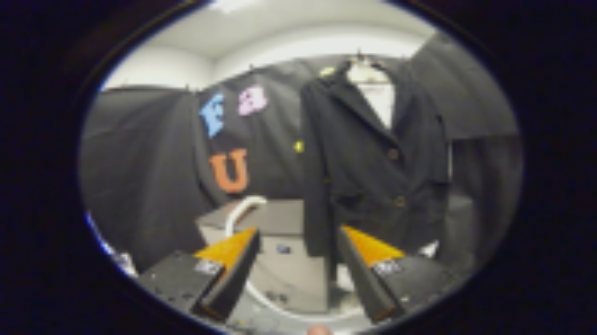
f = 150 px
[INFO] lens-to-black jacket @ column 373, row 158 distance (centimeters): 31.7
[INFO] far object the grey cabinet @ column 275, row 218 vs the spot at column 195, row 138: spot at column 195, row 138
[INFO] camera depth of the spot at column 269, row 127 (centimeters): 82.7
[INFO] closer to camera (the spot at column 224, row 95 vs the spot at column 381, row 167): spot at column 381, row 167
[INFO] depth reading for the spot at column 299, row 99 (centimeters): 78.6
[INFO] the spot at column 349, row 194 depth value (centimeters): 31.7
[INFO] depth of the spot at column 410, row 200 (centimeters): 29.1
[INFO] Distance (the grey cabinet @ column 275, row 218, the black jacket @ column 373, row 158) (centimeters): 36.8
